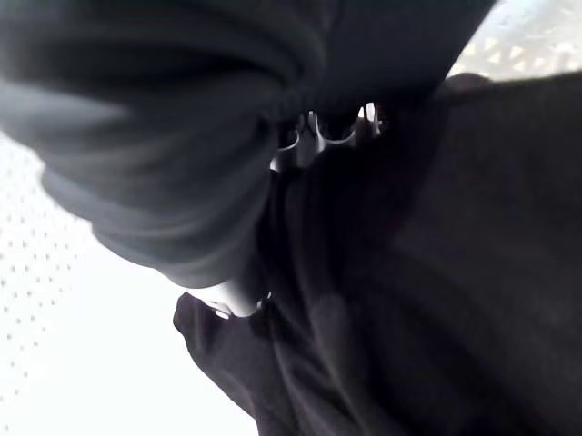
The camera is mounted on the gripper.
The point at (185,215) lies at roughly 6.7 centimeters from the camera.
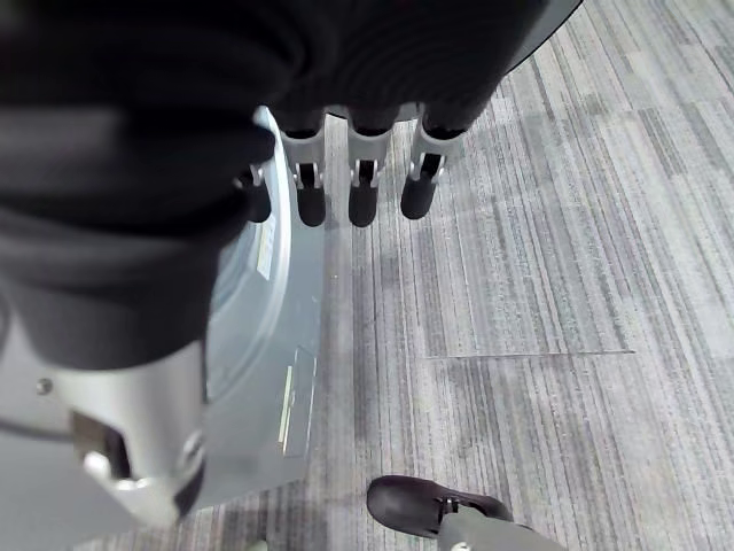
The point at (101,80) lies at roughly 4.6 centimeters from the camera.
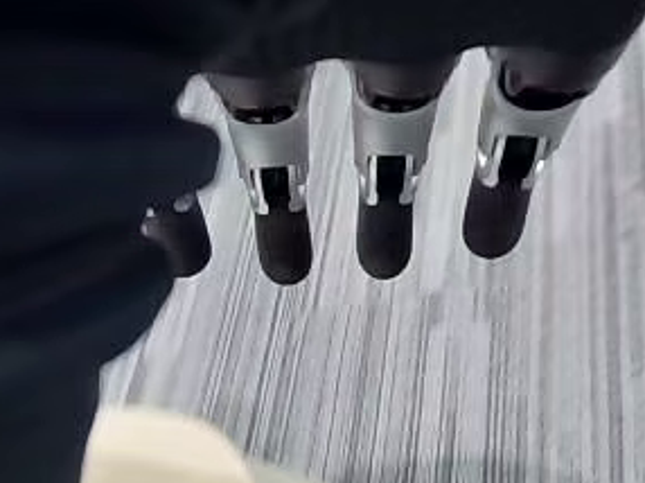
The point at (334,364) lies at roughly 85.1 centimeters from the camera.
